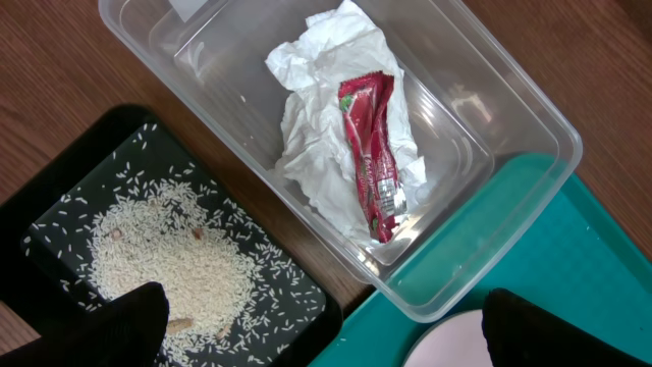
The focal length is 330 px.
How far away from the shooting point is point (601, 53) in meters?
0.364

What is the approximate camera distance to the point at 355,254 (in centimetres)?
32.6

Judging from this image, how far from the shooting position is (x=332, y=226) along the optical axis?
0.289 meters

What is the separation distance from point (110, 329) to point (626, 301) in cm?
48.8

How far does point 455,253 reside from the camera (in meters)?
0.332

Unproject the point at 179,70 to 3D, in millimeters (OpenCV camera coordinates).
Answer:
(-138, -106, 306)

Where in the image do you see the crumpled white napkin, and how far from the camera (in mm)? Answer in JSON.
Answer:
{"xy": [317, 153], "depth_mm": 270}

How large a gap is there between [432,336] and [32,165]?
40.8 cm

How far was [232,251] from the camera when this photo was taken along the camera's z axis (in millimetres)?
314

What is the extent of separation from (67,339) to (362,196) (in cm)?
22.6

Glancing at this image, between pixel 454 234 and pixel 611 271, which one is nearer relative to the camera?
pixel 454 234

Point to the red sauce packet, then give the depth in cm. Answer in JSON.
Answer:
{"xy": [372, 153], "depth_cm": 27.1}

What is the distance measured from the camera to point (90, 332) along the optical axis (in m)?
0.065

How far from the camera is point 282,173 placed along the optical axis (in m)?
0.273

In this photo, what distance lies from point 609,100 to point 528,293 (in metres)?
0.233

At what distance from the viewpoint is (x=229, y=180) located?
0.317m

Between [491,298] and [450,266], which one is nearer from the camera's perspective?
[491,298]

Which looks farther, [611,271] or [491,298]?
[611,271]

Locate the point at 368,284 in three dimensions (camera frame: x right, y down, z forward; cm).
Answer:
(4.1, 10.1, 33.3)
